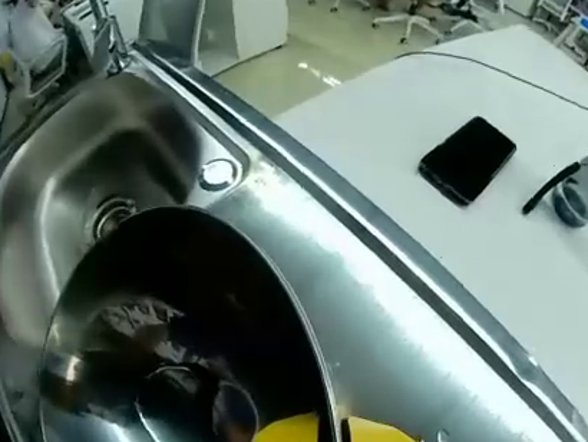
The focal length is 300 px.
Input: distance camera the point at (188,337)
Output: Roughly 156 mm.
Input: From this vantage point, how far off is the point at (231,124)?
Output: It's 305 mm away.
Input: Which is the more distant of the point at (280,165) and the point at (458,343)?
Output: The point at (280,165) is more distant.
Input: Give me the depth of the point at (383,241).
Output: Depth: 222 mm.
